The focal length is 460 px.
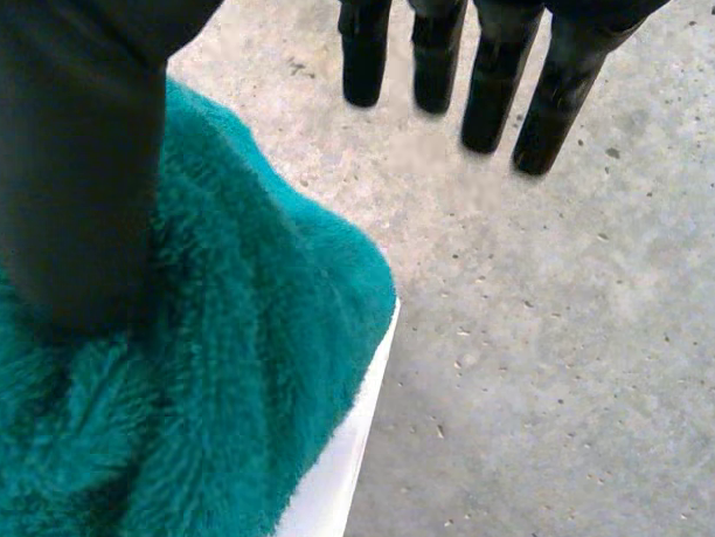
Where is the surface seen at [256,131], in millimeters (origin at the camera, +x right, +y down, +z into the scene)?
(-110, -149, 497)

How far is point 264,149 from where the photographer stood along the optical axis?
499 mm

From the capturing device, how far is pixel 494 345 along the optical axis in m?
0.498

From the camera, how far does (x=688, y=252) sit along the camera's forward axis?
0.452 meters

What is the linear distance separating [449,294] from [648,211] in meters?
0.209

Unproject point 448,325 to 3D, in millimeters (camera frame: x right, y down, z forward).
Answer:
(98, 62, 502)

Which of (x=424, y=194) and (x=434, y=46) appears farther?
(x=424, y=194)

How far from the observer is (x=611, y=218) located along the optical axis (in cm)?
45.8

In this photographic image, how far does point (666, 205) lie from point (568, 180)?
95 mm

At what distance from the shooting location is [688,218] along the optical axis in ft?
1.465

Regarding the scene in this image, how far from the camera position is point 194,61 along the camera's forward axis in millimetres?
494

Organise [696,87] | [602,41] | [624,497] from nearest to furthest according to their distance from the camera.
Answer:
[602,41] < [696,87] < [624,497]

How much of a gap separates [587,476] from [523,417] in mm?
95

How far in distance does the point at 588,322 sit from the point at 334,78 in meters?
0.364

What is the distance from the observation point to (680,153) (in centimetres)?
43.8

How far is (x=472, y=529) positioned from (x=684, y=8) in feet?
1.889

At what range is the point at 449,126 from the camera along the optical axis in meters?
0.466

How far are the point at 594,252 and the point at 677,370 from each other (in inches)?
5.86

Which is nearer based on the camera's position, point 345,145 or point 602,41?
point 602,41

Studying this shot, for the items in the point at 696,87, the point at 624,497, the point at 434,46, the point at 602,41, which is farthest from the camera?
the point at 624,497

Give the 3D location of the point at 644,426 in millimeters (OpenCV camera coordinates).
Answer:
(301, 166, 488)

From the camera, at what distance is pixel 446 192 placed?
47.8 cm

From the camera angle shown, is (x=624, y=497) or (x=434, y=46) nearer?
(x=434, y=46)
